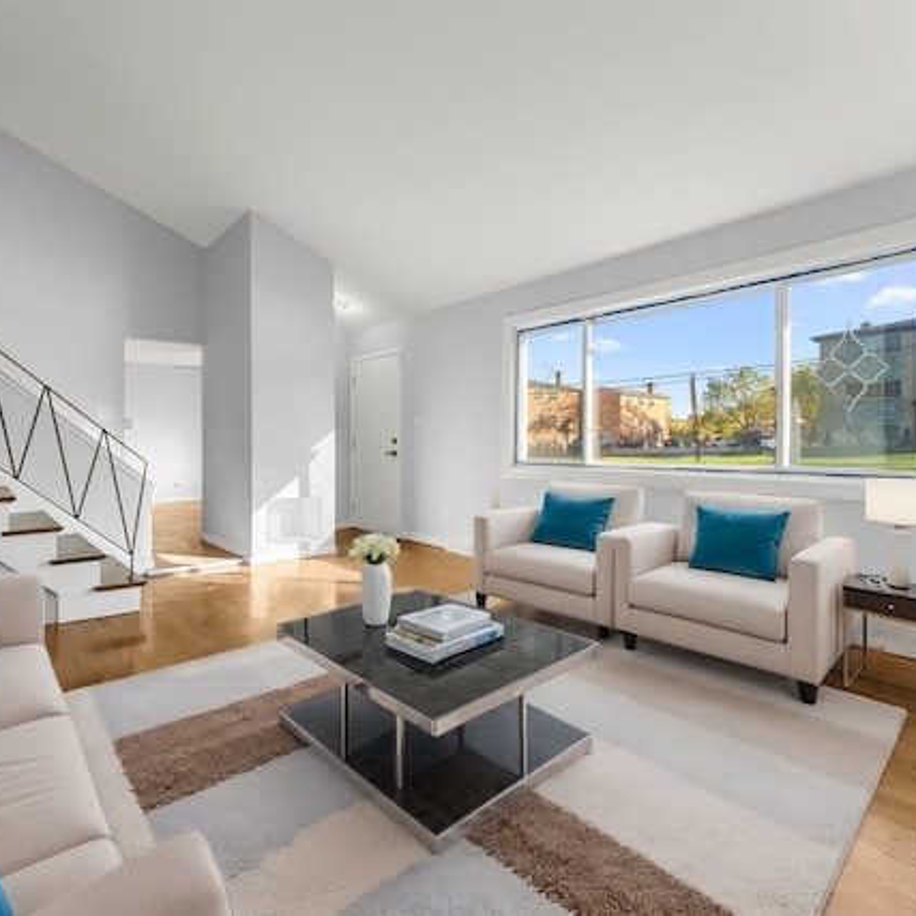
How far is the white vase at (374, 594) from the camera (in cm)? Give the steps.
Edges: (376, 563), (376, 627)
True size ≈ 26.7 cm
Size in the image = 627 − 563 = 64 px
Focal length ≈ 590 px
Distance from the camera = focal length × true size ÷ size in the image = 590 × 26.7 ÷ 64 = 246.1 cm
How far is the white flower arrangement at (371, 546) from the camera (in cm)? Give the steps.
Edges: (350, 548), (399, 548)
True size ≈ 20.6 cm
Size in the image = 399 − 350 = 49 px
Distance from the camera = focal length × true size ÷ size in the image = 590 × 20.6 ÷ 49 = 248.0 cm
